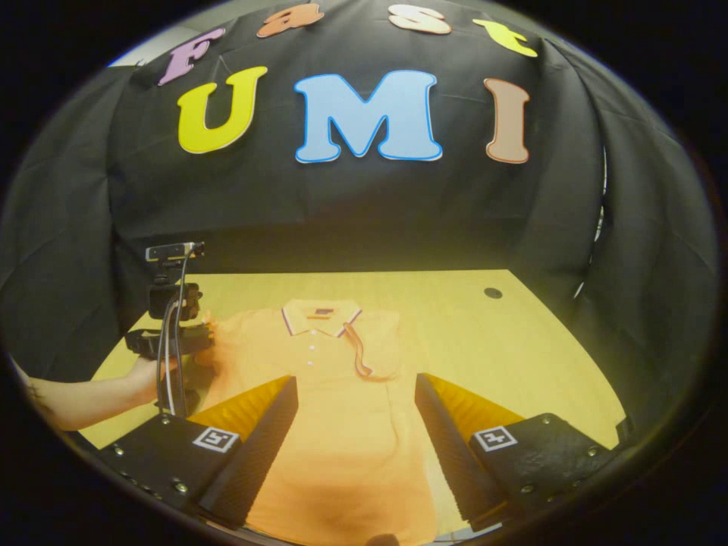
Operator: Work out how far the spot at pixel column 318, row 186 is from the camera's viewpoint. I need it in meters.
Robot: 0.560
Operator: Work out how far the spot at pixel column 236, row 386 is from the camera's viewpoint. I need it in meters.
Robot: 0.317
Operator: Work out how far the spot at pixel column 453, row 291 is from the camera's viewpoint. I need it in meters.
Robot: 0.609
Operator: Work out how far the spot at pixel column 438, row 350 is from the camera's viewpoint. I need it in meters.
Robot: 0.420
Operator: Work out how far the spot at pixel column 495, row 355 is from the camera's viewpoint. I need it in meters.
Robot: 0.397
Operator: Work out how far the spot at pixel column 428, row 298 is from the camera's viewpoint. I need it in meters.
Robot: 0.584
